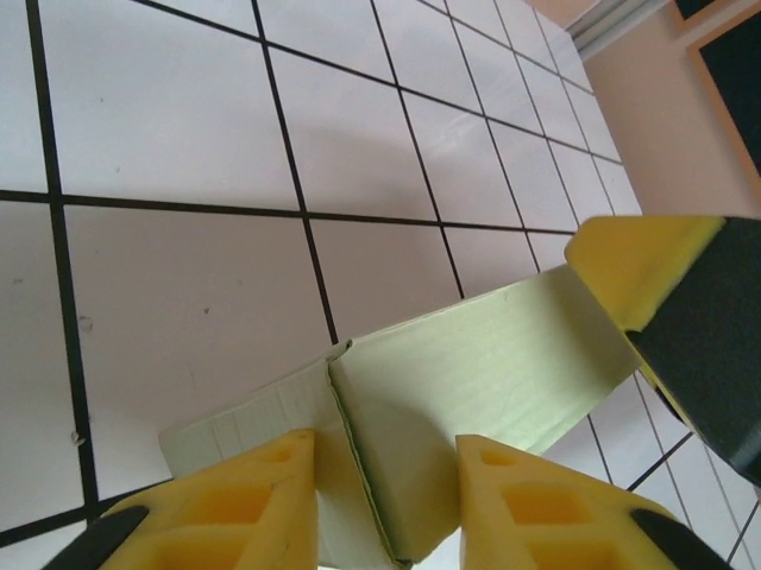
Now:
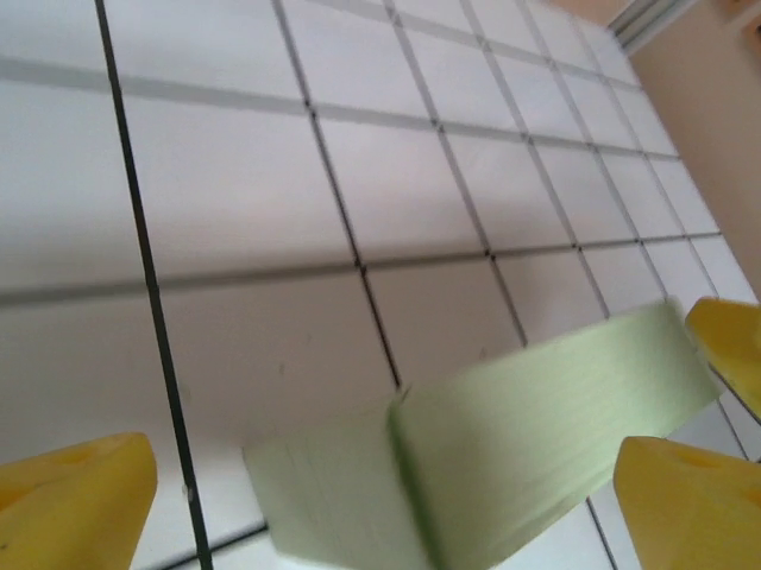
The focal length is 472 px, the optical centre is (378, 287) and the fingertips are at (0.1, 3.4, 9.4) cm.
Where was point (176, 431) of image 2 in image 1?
[70, 367]
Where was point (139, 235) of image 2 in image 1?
[44, 143]
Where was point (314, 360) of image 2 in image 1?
[244, 305]
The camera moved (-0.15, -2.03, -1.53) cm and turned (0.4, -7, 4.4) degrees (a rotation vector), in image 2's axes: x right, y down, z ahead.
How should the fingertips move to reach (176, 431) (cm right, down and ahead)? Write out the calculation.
In image 1: (70, 367)
Lens distortion: small
With the camera's turn undone = (70, 367) rotated by (-0.4, 7, -4.4) degrees = (153, 385)
Shift in y = 385 - 431 = -46 px
Pixels from centre = 385 - 287 = 98 px
Depth = (focal length * move down - pixels from centre * move ahead) / shift = (472 * (-2.03) - 98 * (-1.53)) / (-46) = (-958.16 - (-149.94)) / (-46) = -808.22 / (-46) = 17.6 cm
Right of the camera = (x - centre x) * depth / focal length = (176 - 378) * 17.6 / 472 = -7.5 cm
Down from the camera = (y - centre y) * depth / focal length = (431 - 287) * 17.6 / 472 = 5.4 cm
Offset = (right, down, depth) - fingertips = (-7.5, 5.4, 17.6) - (0.1, 3.4, 9.4) = (-7.6, 2.0, 8.2) cm
Between the fingers? no
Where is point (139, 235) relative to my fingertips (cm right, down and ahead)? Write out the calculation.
In image 1: (44, 143)
Lens distortion: small
With the camera's turn undone = (44, 143) rotated by (-0.4, 7, -4.4) degrees = (116, 179)
Shift in y = 179 - 235 = -56 px
Pixels from centre = 179 - 287 = -108 px
Depth = (focal length * move down - pixels from centre * move ahead) / shift = (472 * (-2.03) - (-108) * (-1.53)) / (-56) = (-958.16 - 165.24) / (-56) = -1123.4 / (-56) = 20.1 cm
Right of the camera = (x - centre x) * depth / focal length = (139 - 378) * 20.1 / 472 = -10.2 cm
Down from the camera = (y - centre y) * depth / focal length = (235 - 287) * 20.1 / 472 = -2.2 cm
Offset = (right, down, depth) - fingertips = (-10.2, -2.2, 20.1) - (0.1, 3.4, 9.4) = (-10.3, -5.6, 10.7) cm
Between the fingers? no
